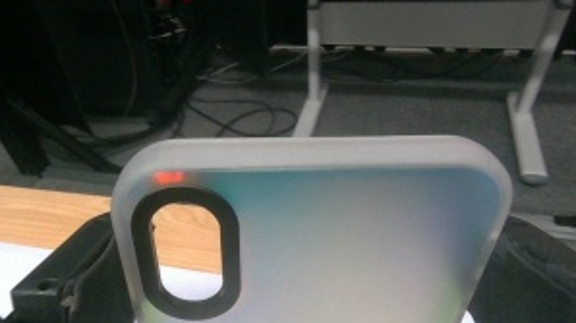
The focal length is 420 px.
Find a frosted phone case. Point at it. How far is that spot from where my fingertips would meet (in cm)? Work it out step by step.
Where the fingertips would meet: pixel (291, 242), depth ≈ 11.2 cm
Frosted phone case: pixel (314, 298), depth ≈ 8.1 cm
Ahead = object depth - fingertip depth = 8.1 - 11.2 = -3.1 cm
Right of the fingertips ≈ 0.2 cm
Down from the fingertips ≈ 0.9 cm
Straight-line distance = √(ahead² + right² + down²) = √((-3.1)² + 0.2² + 0.9²) = 3.2 cm
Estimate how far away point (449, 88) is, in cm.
167.1
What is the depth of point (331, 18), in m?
1.42
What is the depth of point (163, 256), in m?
0.41
